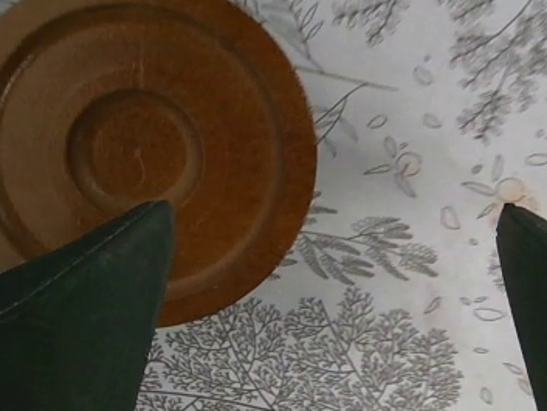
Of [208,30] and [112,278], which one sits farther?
[208,30]

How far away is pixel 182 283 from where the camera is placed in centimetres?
19.7

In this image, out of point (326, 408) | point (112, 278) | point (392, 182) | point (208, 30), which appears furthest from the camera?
point (326, 408)

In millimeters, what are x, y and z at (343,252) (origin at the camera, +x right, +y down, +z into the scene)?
(24, 16, 207)

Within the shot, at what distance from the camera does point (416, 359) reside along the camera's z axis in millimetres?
217

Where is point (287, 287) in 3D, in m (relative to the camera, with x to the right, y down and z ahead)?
(0.005, 0.028, 0.211)

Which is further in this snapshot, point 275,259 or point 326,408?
point 326,408

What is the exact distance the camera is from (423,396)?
0.726ft

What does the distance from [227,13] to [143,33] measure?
0.025 meters

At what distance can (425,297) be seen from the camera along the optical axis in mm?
211

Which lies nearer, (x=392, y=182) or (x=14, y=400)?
(x=14, y=400)

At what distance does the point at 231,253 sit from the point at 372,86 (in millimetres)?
70

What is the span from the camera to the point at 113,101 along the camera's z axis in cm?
18.7

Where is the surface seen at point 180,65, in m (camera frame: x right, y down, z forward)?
(-0.027, -0.042, 0.182)

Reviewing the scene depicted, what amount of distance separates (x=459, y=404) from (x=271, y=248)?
9.4cm

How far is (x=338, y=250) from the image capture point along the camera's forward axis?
0.680 feet

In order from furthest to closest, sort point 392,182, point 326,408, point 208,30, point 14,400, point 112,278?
1. point 326,408
2. point 392,182
3. point 208,30
4. point 112,278
5. point 14,400

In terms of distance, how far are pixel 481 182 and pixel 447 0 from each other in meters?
0.061

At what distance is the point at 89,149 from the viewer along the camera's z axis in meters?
0.192

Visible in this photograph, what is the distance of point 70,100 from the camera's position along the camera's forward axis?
0.609 ft

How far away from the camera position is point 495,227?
0.204 m

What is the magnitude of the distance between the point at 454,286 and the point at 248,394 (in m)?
0.081

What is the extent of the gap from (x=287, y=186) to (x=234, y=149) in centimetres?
2.0
